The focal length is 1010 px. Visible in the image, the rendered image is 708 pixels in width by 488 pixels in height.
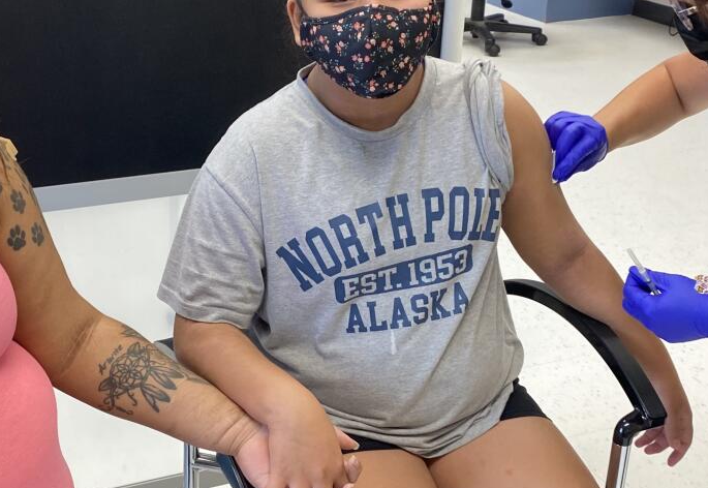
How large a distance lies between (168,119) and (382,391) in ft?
2.23

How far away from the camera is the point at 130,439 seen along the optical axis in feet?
7.62

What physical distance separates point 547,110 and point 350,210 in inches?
129

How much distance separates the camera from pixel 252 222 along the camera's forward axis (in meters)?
1.36

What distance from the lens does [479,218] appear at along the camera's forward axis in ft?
4.74

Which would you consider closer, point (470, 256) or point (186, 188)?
point (470, 256)

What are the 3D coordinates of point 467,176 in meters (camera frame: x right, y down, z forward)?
(0.16, -0.10, 1.43)

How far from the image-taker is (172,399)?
4.17ft

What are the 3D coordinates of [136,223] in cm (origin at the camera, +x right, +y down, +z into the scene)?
(-66, -6, 303)

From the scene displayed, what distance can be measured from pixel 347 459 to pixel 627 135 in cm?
79

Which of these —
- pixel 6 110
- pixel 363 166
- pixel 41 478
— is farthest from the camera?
pixel 6 110

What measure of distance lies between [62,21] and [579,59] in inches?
159

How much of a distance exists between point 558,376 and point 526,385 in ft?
0.33

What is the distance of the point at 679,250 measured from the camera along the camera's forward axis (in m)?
3.32

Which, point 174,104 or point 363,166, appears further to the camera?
point 174,104

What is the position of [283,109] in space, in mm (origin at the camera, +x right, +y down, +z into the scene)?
(-98, -189, 1402)

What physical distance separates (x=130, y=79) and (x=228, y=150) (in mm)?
461

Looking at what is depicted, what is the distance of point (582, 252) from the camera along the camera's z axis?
1.56 metres

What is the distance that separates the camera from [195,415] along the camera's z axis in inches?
50.3

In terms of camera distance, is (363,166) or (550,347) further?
(550,347)

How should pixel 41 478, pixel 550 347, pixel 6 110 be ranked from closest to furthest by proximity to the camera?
pixel 41 478 → pixel 6 110 → pixel 550 347

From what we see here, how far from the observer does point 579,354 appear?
2.73 meters

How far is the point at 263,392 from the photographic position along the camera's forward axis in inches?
50.3
